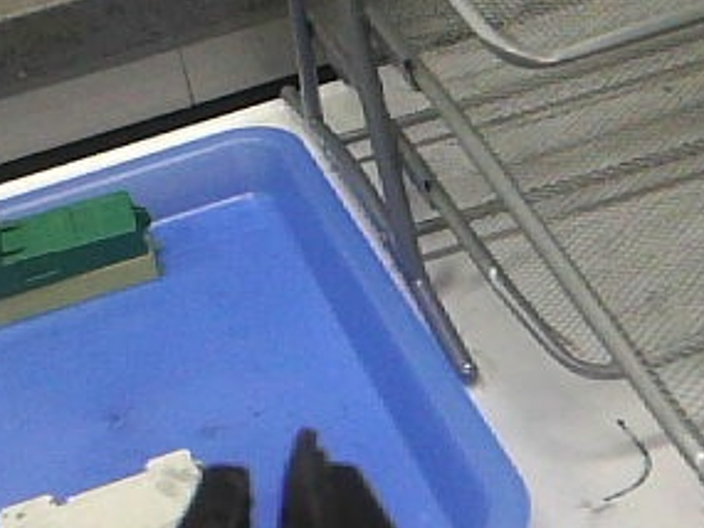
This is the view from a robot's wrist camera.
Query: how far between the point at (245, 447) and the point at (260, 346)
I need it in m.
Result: 0.062 m
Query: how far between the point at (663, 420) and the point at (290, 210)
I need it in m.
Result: 0.311 m
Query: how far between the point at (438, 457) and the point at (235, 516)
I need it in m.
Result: 0.341 m
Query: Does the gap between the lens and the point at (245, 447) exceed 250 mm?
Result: yep
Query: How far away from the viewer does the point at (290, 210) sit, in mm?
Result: 598 mm
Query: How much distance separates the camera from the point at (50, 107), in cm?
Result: 68.2 cm
